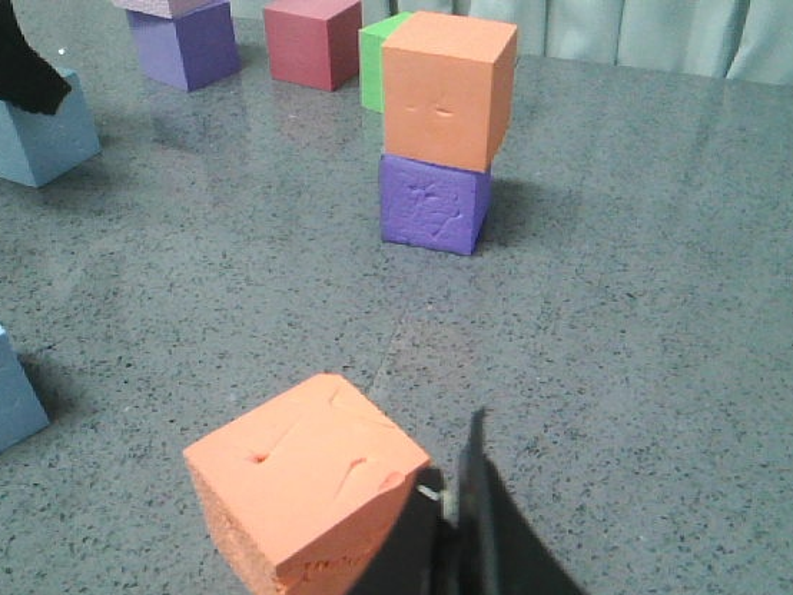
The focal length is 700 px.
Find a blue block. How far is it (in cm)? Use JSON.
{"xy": [33, 146], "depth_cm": 46.7}
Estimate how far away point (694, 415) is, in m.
0.344
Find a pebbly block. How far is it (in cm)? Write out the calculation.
Position in the image: (434, 203)
Opposite edges: (381, 197), (486, 214)
Span in pixels = √((486 − 381)² + (214 − 197)²) = 106 px
Physical span ≈ 6.5 cm
Distance = focal length × physical span ÷ span in pixels = 700 × 6.5 ÷ 106 = 42.9 cm
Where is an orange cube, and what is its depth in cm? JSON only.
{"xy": [445, 63], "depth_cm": 36.3}
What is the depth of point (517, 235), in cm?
45.8
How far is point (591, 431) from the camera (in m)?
0.335
